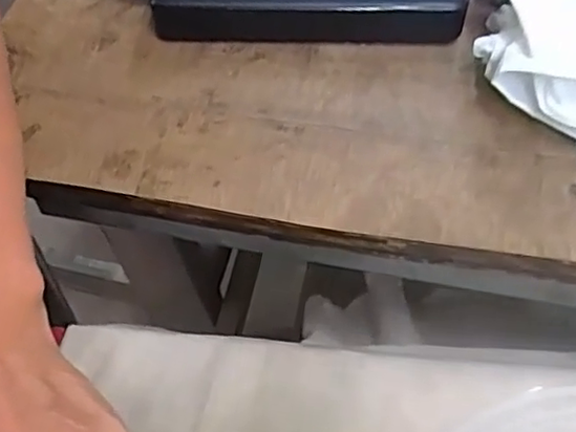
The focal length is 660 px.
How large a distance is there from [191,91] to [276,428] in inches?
6.22

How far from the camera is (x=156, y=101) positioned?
30.6 cm

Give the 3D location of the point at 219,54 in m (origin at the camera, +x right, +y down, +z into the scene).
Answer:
(-0.035, -0.083, 0.330)

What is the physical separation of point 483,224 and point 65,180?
174 mm

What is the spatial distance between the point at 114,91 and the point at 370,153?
126mm

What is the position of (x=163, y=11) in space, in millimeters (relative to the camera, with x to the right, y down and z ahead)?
(-64, -105, 326)

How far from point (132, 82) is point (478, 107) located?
164 millimetres

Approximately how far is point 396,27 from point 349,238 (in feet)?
0.390

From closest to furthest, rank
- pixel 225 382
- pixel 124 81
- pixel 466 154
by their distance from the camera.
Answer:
pixel 225 382
pixel 466 154
pixel 124 81

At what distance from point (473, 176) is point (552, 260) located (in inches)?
1.78

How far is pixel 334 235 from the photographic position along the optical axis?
268 millimetres

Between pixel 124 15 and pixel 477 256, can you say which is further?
pixel 124 15

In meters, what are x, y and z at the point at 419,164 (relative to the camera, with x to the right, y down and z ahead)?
(0.055, -0.023, 0.283)

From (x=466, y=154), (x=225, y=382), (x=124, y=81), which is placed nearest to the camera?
(x=225, y=382)

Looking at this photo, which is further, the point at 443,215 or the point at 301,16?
the point at 301,16

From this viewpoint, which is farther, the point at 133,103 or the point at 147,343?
the point at 133,103

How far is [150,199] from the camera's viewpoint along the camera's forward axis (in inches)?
10.82

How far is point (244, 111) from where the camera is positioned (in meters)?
0.302

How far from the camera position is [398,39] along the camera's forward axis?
1.077 ft

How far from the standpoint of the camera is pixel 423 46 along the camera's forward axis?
328 mm

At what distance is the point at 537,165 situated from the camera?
0.928 feet

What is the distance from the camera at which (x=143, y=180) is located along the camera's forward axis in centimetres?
27.8

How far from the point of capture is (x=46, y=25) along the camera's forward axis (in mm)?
344
